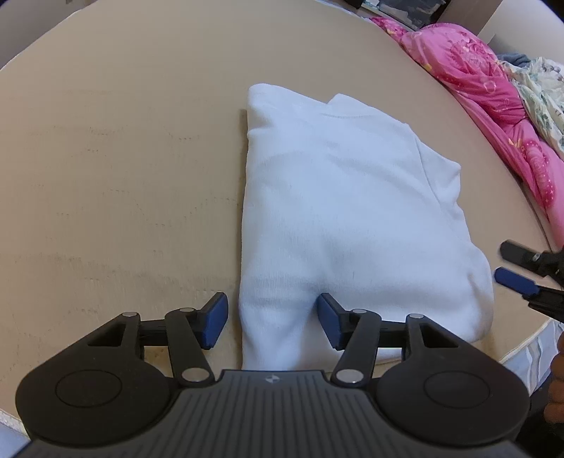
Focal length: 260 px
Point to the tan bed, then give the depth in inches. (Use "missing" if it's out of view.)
<123, 159>, 7.0 inches

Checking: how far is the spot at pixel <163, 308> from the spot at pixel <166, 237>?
1.9 inches

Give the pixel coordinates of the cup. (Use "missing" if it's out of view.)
missing

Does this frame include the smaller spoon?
no

